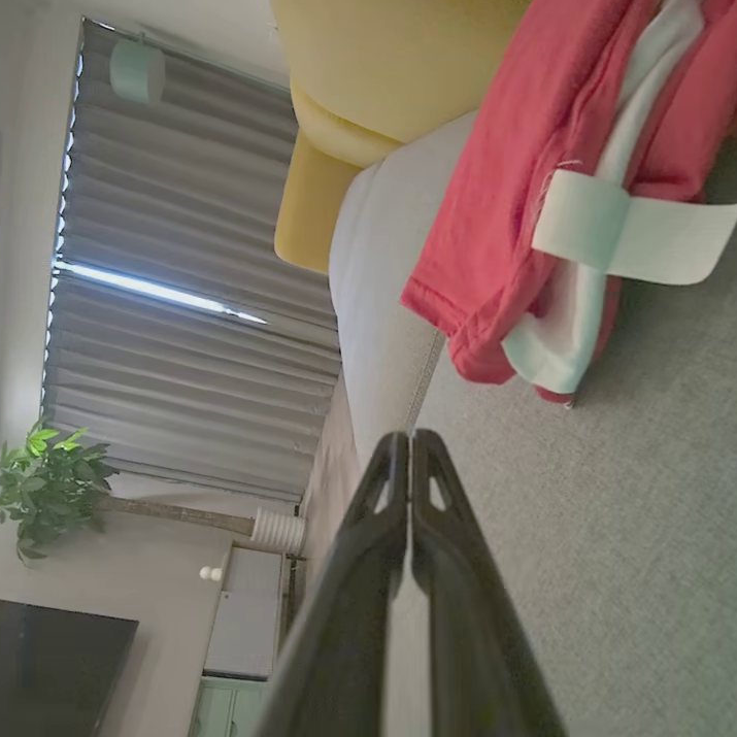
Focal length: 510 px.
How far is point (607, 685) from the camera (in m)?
0.161
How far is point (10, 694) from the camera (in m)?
2.203
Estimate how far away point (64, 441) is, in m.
3.261
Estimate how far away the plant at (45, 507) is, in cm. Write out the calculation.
Physical span: about 73.6 cm
Opposite edges: (32, 558), (63, 439)
Apparent span = sqrt((63 - 32)^2 + (558 - 439)^2) = 123 px
Depth = focal length * physical span / apparent span = 510 * 73.6 / 123 = 305.2 cm
